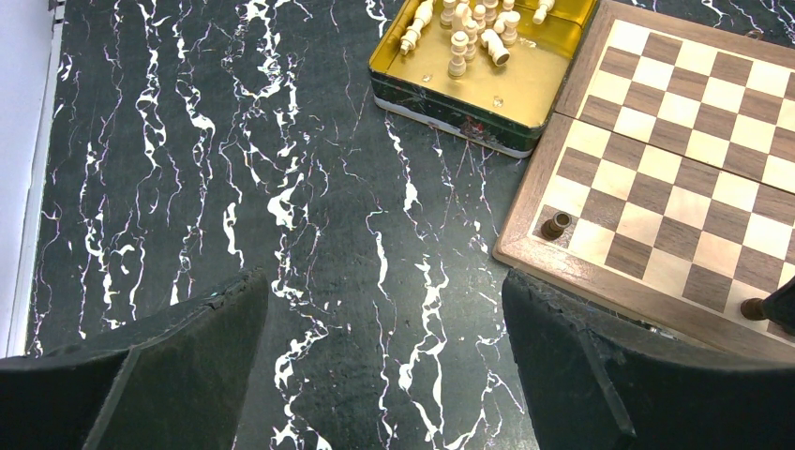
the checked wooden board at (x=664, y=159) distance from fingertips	319 mm
